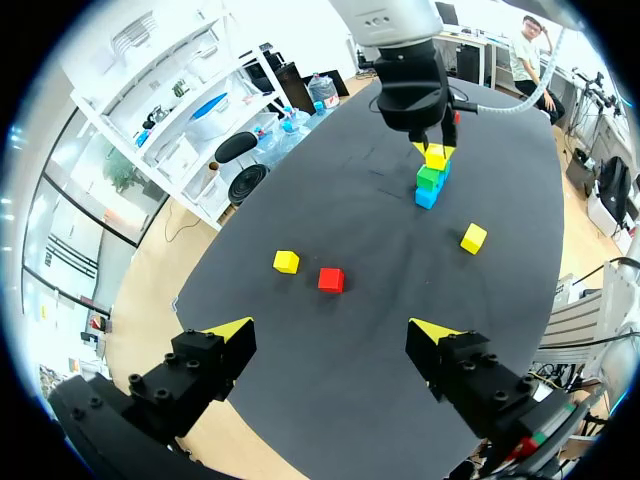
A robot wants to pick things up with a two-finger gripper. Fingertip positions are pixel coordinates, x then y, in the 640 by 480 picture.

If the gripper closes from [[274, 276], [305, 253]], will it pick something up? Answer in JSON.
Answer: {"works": true}

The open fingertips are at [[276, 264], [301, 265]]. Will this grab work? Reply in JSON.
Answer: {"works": true}

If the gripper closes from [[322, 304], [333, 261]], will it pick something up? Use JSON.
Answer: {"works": true}

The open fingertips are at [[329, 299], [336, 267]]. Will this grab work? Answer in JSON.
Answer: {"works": true}

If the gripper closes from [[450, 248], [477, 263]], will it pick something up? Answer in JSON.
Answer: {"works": false, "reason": "slips"}

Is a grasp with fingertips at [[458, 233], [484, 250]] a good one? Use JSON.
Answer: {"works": true}

